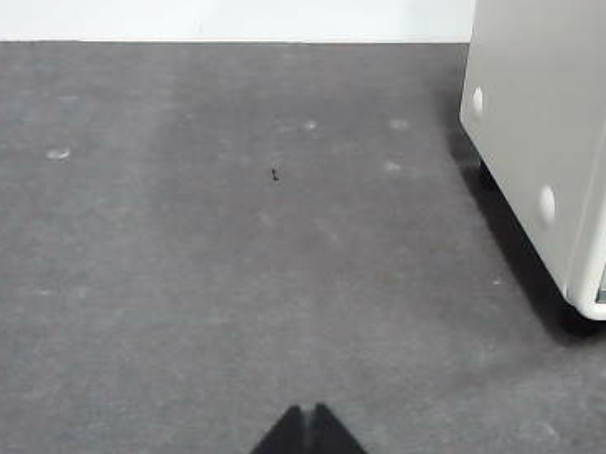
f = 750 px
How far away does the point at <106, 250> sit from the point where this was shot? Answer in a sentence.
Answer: The point at <106, 250> sits about 39.6 cm away.
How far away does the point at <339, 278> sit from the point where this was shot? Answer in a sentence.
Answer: The point at <339, 278> sits about 37.7 cm away.
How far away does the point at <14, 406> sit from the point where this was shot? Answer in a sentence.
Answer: The point at <14, 406> sits about 29.6 cm away.
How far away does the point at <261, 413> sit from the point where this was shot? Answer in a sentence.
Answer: The point at <261, 413> sits about 29.5 cm away.
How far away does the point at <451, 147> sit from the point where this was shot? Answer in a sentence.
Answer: The point at <451, 147> sits about 51.7 cm away.
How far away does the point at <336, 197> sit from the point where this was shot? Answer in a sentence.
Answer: The point at <336, 197> sits about 45.4 cm away.
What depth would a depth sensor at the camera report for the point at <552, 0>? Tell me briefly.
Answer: About 32.8 cm.
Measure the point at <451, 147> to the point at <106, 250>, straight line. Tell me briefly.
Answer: About 24.8 cm, straight-line.
